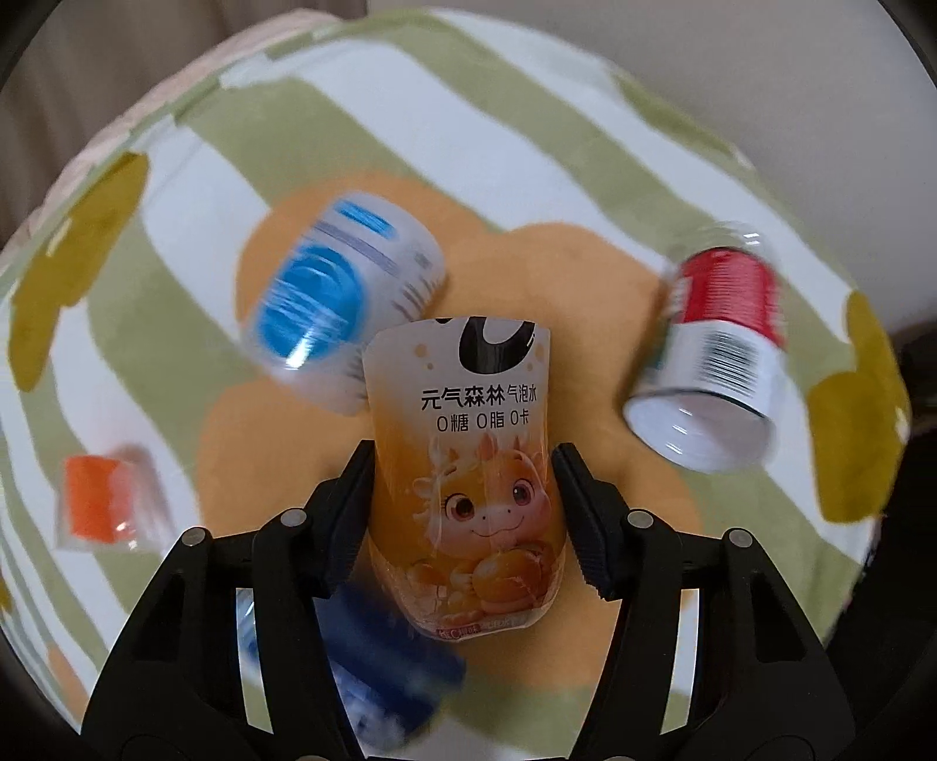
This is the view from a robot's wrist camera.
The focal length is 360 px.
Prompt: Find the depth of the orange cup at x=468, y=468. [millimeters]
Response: The camera is 81 millimeters from the orange cup at x=468, y=468.

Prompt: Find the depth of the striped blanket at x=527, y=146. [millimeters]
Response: The camera is 185 millimeters from the striped blanket at x=527, y=146.

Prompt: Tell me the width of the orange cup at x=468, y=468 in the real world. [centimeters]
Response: 4.6 centimeters wide.

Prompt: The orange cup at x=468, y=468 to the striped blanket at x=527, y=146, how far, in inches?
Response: About 7.4 inches, straight-line.

